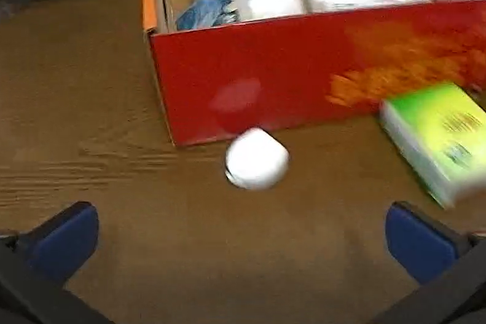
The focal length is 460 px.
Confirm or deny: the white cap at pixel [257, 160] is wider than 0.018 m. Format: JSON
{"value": true}

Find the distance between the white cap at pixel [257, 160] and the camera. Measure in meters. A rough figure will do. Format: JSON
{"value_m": 0.22}

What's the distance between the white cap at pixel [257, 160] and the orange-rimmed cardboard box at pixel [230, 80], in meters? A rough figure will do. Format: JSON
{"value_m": 0.04}

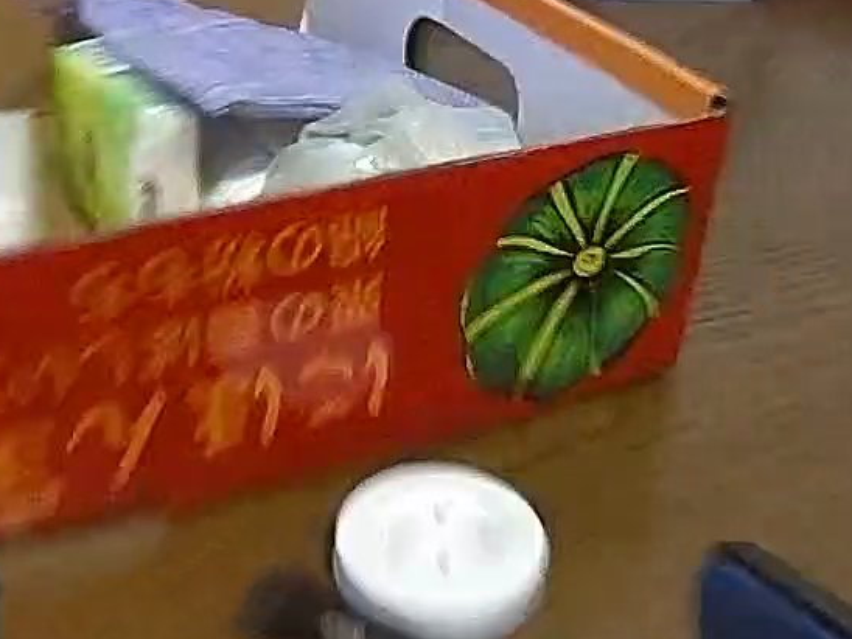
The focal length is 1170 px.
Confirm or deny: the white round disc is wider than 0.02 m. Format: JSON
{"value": true}

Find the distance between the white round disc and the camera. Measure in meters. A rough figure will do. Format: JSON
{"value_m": 0.21}

